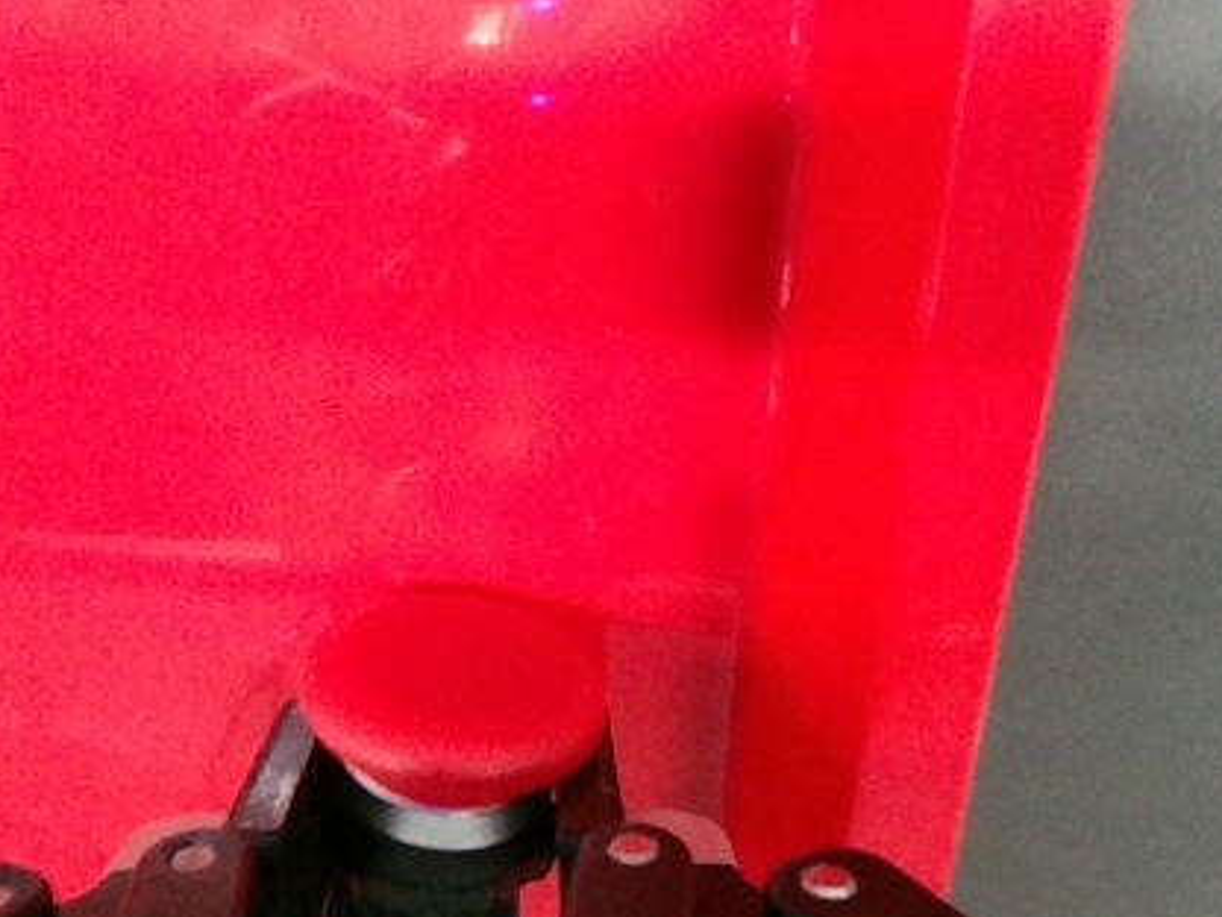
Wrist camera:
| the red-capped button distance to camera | 0.138m |
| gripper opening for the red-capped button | 0.038m |
